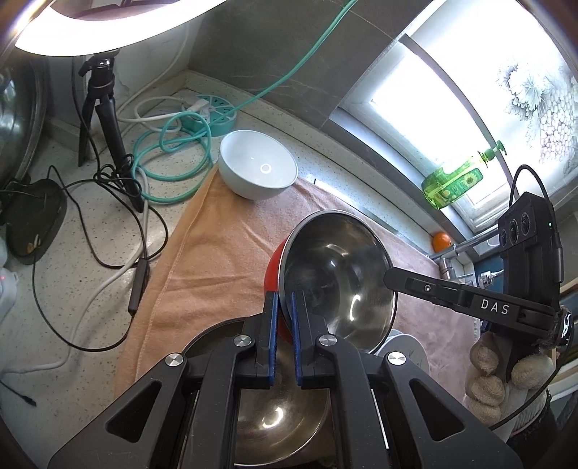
depth to the surface at x=462, y=299: 10.6 cm.
depth of the surface at x=125, y=283: 21.7 cm.
the surface at x=379, y=167 observed depth: 50.4 cm.
more remote of the surface at x=453, y=339 and the surface at x=369, y=59: The surface at x=453, y=339.
